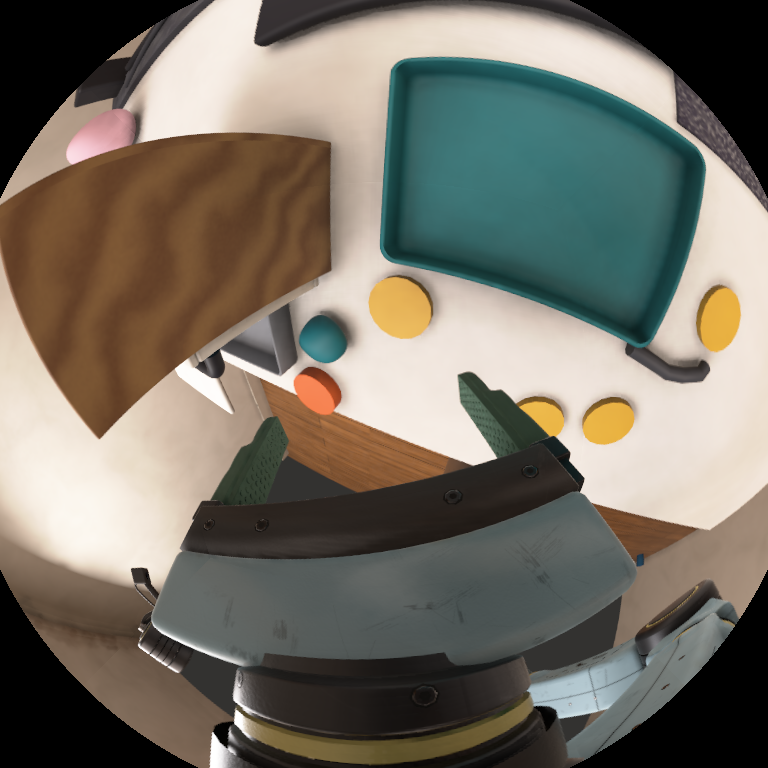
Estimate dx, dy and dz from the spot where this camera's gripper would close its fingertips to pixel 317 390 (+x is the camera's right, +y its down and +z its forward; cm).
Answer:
(-7.3, -0.8, 15.8)

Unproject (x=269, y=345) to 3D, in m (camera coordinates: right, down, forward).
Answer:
(-0.154, -0.052, 0.321)

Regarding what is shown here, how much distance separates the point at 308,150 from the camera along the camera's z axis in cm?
12.3

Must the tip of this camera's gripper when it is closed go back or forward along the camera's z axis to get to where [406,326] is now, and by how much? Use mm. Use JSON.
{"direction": "forward", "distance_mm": 61}

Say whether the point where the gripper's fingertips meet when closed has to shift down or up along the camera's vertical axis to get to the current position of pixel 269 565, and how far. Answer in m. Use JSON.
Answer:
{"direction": "down", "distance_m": 0.026}

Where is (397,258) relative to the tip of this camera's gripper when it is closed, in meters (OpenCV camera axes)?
(0.018, -0.099, 0.006)

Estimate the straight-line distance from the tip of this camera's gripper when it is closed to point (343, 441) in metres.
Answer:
1.964

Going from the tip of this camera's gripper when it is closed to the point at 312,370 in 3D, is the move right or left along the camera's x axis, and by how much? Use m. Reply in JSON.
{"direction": "left", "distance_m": 0.079}

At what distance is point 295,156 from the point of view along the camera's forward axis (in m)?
0.118

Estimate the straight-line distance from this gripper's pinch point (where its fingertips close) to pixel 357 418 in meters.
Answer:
0.194

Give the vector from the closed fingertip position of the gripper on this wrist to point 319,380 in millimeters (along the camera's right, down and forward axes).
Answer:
(-67, -20, 147)

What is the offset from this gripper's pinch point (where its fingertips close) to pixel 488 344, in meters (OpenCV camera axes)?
(0.095, -0.048, 0.046)

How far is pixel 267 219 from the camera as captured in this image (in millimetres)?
128

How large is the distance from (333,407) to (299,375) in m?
0.059

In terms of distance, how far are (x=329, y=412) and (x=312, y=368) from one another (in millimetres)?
62

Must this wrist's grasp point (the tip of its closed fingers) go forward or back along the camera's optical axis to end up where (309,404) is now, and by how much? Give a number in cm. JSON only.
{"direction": "forward", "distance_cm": 18.8}

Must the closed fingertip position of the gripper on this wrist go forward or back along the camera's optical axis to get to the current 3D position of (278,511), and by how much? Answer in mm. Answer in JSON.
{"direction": "back", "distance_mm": 91}

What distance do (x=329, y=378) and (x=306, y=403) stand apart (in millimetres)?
62

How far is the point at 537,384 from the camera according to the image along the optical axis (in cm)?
19.7

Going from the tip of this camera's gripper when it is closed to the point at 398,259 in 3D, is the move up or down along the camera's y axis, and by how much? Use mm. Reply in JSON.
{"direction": "up", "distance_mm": 98}
